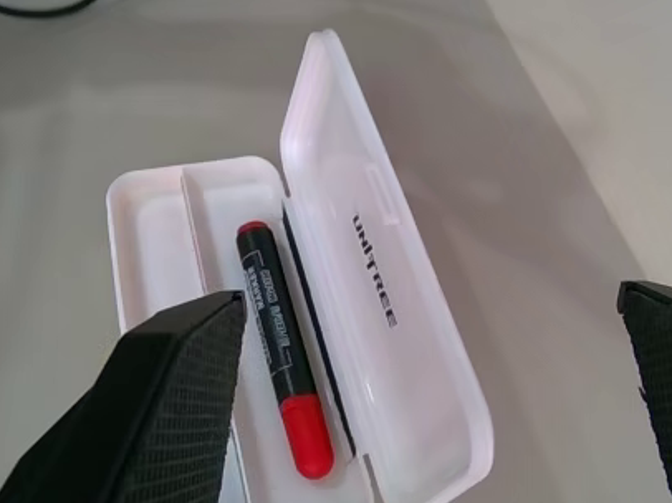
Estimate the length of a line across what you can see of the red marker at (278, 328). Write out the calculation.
Actual size ≈ 12.1 cm
Opposite edges: (250, 224), (319, 476)
Apparent size = sqrt((319 - 250)^2 + (476 - 224)^2) = 261 px
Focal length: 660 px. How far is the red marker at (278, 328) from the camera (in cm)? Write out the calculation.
Depth = focal length * actual size / apparent size = 660 * 12.1 / 261 = 30.6 cm
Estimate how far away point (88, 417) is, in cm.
6.5
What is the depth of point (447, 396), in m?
0.21
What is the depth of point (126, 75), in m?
0.39
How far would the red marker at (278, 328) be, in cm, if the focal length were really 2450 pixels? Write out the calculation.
Depth = focal length * actual size / apparent size = 2450 * 12.1 / 261 = 113.6 cm
